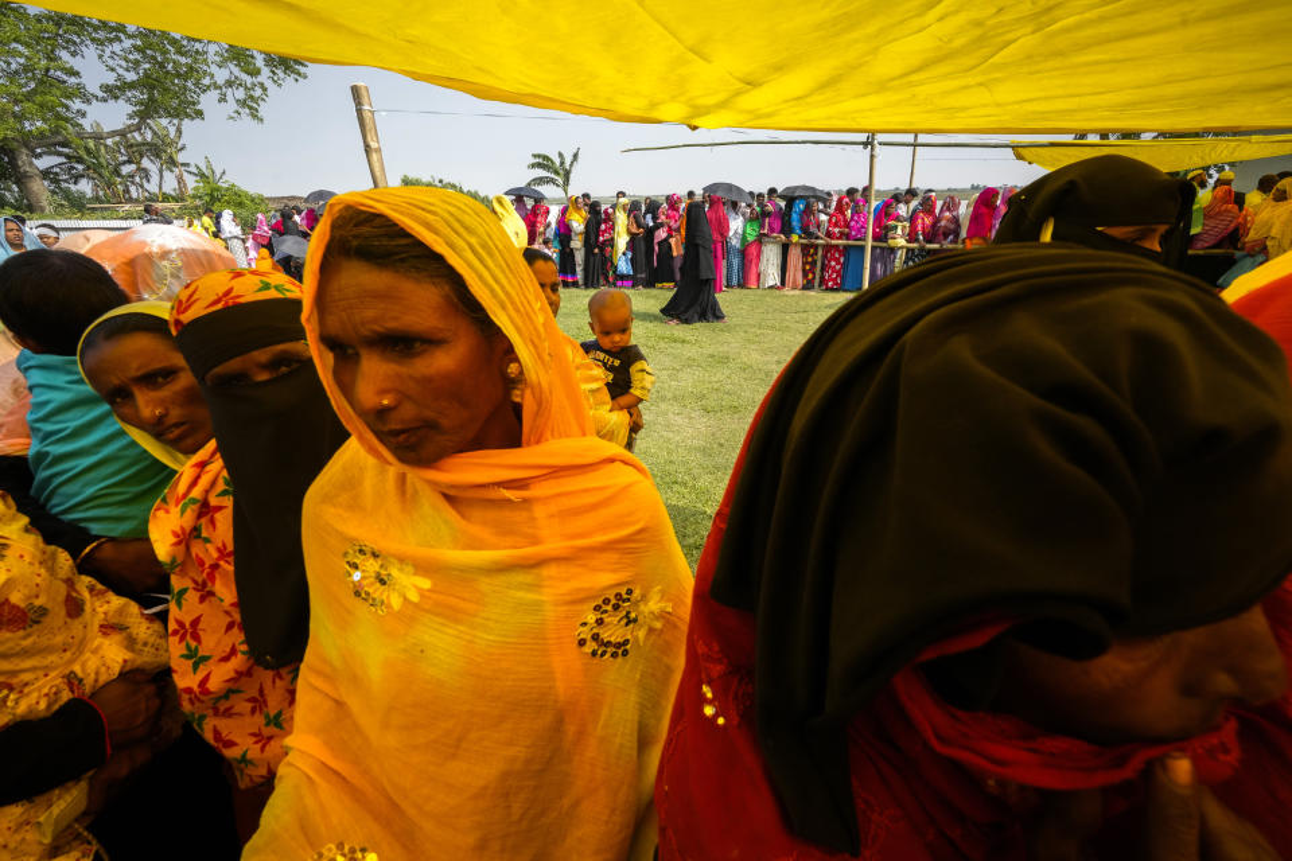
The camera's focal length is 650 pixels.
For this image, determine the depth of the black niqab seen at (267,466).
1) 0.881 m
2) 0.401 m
1)
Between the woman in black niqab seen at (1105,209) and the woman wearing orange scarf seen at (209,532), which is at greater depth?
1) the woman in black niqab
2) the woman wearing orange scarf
1)
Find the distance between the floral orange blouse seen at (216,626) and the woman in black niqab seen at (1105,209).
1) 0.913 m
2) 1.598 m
2)
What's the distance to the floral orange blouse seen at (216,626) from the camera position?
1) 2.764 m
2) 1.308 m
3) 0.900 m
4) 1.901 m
3)
